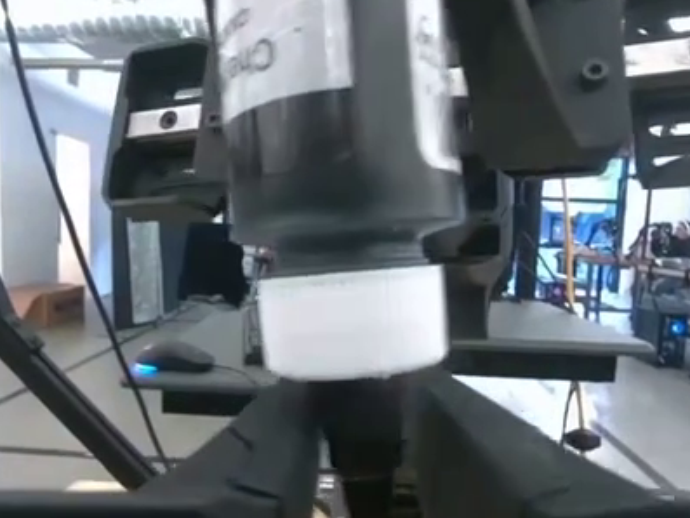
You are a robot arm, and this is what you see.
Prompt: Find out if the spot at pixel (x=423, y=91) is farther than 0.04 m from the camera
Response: yes

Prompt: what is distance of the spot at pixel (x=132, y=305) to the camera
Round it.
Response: roughly 4.9 m

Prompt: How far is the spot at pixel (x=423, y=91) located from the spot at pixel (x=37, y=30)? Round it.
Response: roughly 5.5 m

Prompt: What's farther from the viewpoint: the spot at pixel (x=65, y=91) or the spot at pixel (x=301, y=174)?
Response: the spot at pixel (x=65, y=91)

